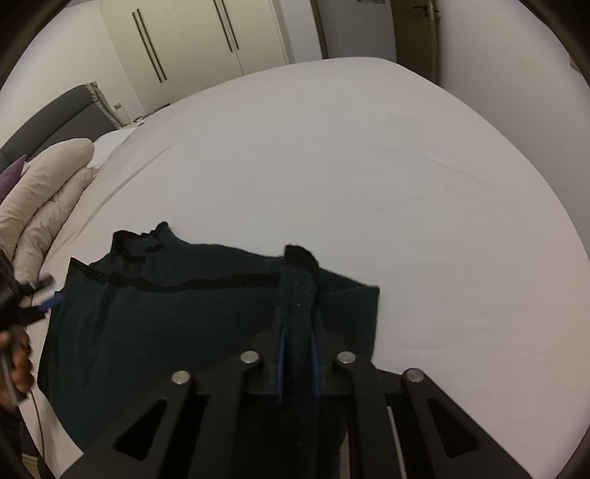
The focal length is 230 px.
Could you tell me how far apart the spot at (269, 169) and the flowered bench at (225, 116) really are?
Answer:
I can't tell, because I don't see any flowered bench.
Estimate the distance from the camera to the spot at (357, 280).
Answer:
about 16.4 centimeters
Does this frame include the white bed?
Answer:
yep
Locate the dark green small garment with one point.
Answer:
(166, 324)
